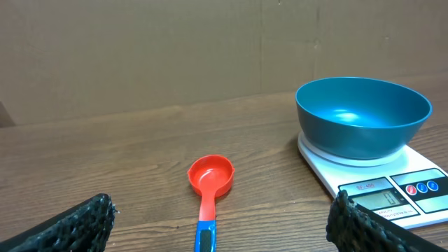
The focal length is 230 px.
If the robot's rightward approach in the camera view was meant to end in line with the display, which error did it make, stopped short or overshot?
Stopped short.
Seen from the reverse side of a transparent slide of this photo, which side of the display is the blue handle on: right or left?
Right.
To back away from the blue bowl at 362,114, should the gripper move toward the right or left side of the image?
Left.
